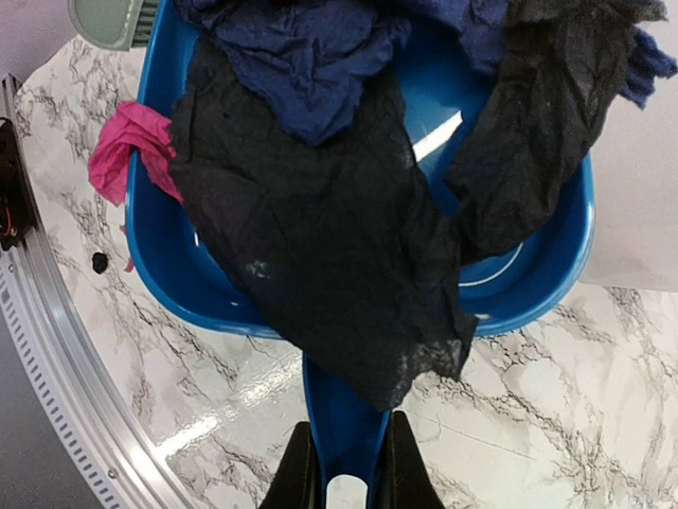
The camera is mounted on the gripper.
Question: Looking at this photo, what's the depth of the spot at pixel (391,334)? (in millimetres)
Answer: approx. 65 millimetres

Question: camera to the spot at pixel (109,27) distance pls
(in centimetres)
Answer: approx. 18 centimetres

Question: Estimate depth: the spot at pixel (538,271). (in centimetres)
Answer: approx. 8 centimetres

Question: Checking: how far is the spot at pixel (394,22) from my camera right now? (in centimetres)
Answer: approx. 7 centimetres

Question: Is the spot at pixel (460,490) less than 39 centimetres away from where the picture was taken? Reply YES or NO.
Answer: YES

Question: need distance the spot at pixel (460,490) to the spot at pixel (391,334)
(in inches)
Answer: approx. 12 inches

